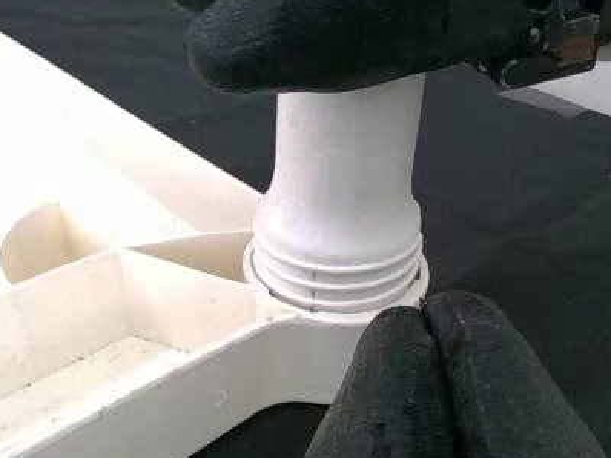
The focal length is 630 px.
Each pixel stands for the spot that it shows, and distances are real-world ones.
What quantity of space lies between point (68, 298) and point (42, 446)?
0.06 metres

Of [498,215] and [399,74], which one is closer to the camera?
[399,74]

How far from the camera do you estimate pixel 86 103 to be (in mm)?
323

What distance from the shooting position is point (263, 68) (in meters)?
0.12

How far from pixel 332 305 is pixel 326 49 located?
0.299 ft

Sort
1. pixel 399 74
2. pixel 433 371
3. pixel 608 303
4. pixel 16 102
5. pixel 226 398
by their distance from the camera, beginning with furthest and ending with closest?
pixel 16 102, pixel 608 303, pixel 226 398, pixel 399 74, pixel 433 371

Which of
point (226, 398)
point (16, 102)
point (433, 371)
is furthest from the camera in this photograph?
point (16, 102)

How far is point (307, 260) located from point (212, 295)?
36 mm

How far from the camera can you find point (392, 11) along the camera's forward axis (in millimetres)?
116

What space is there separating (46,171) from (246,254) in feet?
0.50

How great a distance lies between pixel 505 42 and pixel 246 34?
0.06 meters

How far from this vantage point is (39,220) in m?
0.25

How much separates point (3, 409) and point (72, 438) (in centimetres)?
5.7

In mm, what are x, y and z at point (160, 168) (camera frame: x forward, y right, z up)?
(283, -62, 26)

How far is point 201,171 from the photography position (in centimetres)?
26.1

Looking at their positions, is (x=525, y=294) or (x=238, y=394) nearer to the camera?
(x=238, y=394)

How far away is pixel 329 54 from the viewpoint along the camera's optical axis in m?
0.12

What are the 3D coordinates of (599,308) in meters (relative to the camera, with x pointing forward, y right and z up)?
(0.259, 0.128, -0.035)

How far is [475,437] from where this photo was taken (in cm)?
6.2

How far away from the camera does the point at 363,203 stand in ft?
0.60

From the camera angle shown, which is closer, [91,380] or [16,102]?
[91,380]

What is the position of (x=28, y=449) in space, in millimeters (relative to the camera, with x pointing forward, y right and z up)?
(147, -62, -50)

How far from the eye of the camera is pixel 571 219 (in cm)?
32.9
